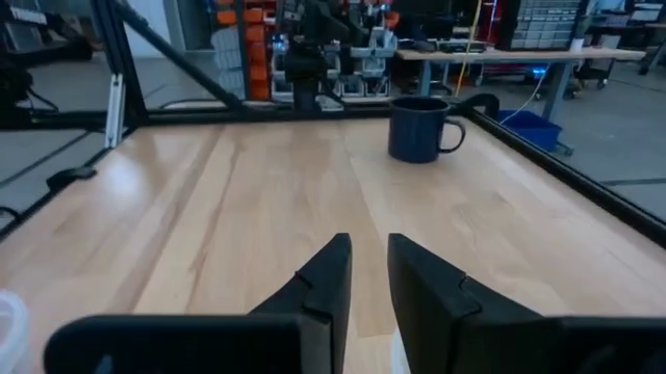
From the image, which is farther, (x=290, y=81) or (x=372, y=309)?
(x=290, y=81)

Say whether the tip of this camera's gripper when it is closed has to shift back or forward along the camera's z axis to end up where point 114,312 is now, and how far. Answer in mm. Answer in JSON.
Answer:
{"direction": "forward", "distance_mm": 160}

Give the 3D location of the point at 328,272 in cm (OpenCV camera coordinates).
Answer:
(-0.1, 1.9, 7.5)

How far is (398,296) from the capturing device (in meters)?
0.092

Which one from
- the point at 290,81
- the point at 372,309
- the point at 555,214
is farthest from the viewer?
the point at 290,81

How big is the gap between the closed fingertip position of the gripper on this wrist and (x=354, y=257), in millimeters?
236

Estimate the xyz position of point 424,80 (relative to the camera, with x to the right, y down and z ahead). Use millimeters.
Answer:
(675, -814, 2521)

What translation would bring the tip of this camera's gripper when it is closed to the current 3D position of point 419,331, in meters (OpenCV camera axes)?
(0.009, 0.014, -0.032)

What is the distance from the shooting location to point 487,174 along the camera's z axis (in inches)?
20.13

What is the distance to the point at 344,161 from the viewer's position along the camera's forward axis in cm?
53.0

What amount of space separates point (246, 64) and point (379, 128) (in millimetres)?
2077

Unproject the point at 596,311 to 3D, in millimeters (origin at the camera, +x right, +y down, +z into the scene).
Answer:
(228, 106, 289)

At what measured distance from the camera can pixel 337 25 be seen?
52.2 centimetres

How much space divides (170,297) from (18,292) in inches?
5.05

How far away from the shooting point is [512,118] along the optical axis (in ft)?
8.928

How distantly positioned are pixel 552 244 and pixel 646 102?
5.144 metres

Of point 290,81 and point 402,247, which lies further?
point 290,81

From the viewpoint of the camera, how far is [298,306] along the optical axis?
0.199 feet

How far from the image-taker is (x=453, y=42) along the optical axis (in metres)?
2.309

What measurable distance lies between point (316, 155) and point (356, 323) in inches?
12.73

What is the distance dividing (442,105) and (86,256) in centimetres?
50.5

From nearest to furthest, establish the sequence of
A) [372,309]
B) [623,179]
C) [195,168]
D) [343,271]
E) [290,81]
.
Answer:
[343,271] → [372,309] → [195,168] → [290,81] → [623,179]

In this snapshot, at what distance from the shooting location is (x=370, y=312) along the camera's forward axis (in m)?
0.280

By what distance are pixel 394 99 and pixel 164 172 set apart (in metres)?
0.371

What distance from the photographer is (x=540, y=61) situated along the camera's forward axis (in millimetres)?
2255

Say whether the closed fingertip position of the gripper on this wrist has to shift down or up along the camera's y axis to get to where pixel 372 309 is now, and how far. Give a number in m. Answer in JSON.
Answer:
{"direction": "down", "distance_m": 0.083}

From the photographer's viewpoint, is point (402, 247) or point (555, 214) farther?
point (555, 214)
